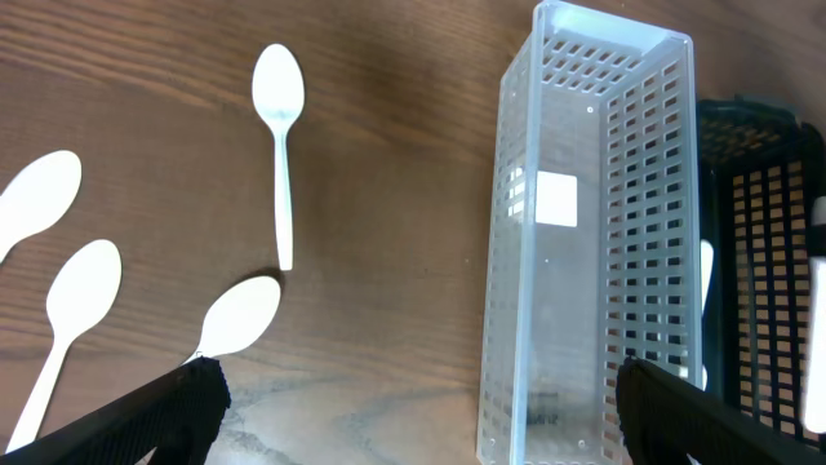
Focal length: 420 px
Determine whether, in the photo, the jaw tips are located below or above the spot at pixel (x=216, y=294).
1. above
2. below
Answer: 2
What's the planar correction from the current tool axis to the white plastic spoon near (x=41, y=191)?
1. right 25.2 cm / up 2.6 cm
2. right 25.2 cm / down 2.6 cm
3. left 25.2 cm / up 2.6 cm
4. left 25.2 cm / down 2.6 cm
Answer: 4
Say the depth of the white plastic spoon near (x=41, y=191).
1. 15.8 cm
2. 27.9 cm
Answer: 2
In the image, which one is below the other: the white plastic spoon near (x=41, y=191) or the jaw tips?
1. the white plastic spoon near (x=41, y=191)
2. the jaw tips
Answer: 2
